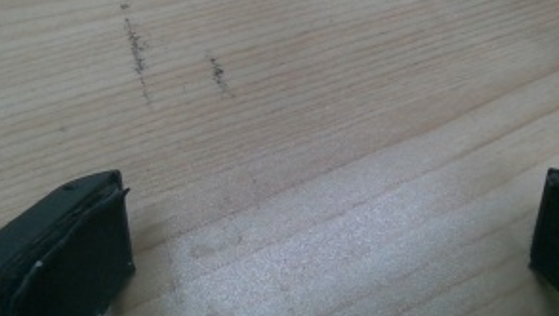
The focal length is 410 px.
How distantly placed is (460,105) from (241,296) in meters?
0.079

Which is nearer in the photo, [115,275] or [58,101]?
[115,275]

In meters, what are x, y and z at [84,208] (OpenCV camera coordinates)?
(-0.034, 0.009, 0.073)

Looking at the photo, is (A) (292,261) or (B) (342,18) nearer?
(A) (292,261)

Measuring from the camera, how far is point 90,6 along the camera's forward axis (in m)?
0.133

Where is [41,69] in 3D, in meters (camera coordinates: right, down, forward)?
(-0.071, -0.026, 0.123)

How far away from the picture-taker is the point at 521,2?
133mm

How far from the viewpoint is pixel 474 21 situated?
0.427ft

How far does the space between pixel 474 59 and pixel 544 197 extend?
0.057m

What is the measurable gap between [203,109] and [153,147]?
17 mm

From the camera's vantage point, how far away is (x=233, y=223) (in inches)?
3.97

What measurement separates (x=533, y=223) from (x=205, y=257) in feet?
0.263

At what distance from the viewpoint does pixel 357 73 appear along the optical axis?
0.121 meters

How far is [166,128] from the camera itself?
11.3cm

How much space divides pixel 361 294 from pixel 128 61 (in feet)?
0.303

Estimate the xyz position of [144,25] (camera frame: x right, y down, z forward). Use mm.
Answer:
(-42, -42, 130)

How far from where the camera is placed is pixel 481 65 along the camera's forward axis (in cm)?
12.2

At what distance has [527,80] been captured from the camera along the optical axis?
120 millimetres

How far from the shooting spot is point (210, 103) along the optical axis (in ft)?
0.384

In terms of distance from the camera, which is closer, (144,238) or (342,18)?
(144,238)
